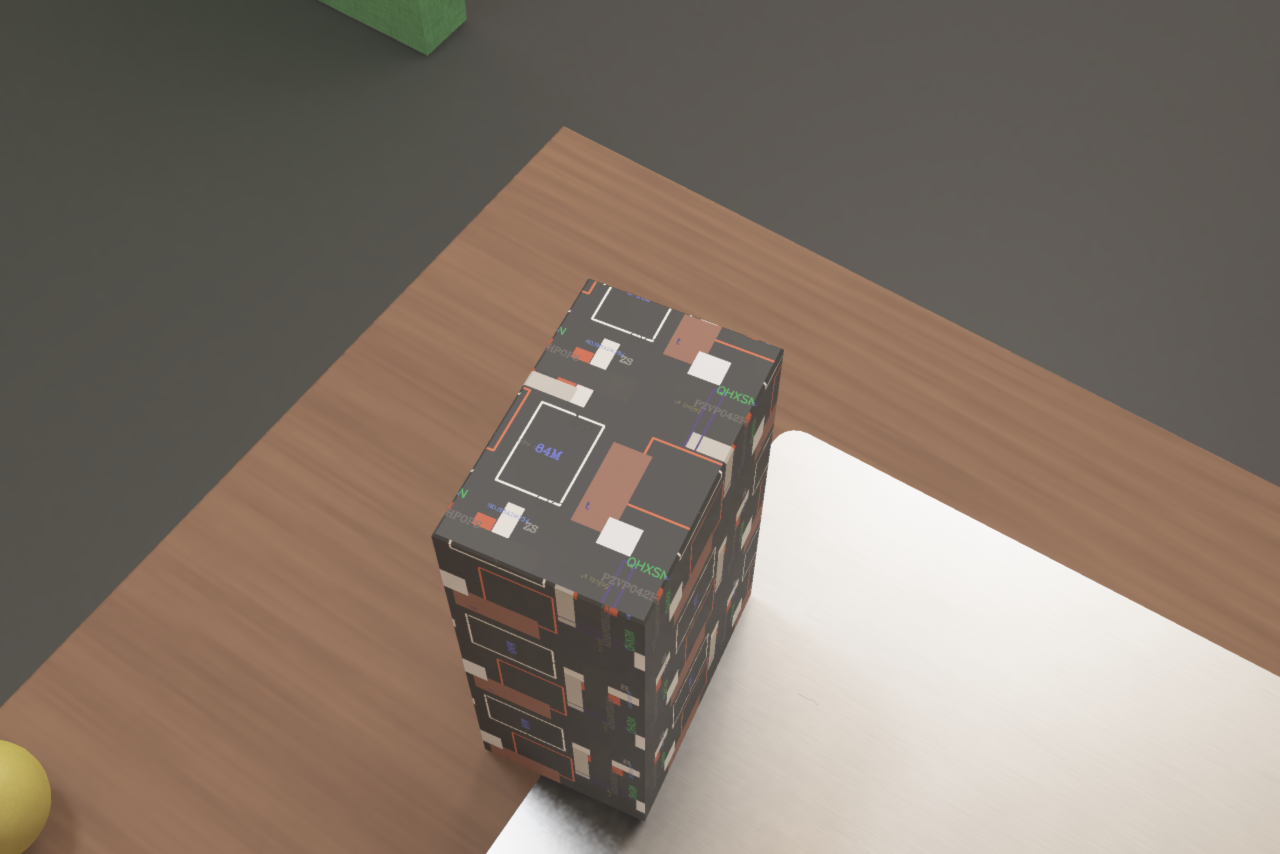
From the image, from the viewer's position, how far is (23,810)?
49.2 centimetres

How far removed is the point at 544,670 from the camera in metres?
0.443

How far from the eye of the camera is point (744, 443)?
42.7cm

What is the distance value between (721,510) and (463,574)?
78 millimetres

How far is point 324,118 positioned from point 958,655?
1.200 meters

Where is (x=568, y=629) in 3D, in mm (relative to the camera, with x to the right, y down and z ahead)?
(-20, 56, 410)

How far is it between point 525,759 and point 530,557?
0.500 ft

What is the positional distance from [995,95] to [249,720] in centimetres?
127.0

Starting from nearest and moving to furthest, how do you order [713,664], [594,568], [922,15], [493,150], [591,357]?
[594,568]
[591,357]
[713,664]
[493,150]
[922,15]

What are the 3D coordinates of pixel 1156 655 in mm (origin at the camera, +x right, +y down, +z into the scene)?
(193, 86, 554)

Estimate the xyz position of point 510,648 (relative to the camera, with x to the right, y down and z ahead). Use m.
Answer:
(-0.039, 0.066, 0.441)

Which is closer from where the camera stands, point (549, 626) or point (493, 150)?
point (549, 626)

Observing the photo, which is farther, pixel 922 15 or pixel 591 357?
pixel 922 15

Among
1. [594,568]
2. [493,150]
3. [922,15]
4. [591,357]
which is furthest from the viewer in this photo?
[922,15]

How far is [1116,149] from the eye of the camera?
1.556 meters

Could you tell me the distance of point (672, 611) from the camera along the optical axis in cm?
41.6

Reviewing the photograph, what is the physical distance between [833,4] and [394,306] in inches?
45.83

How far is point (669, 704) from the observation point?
47.4 centimetres

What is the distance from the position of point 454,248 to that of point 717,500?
0.929 ft

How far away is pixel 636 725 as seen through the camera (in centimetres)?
44.6

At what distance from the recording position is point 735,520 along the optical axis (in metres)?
0.464

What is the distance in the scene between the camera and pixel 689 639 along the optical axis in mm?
464
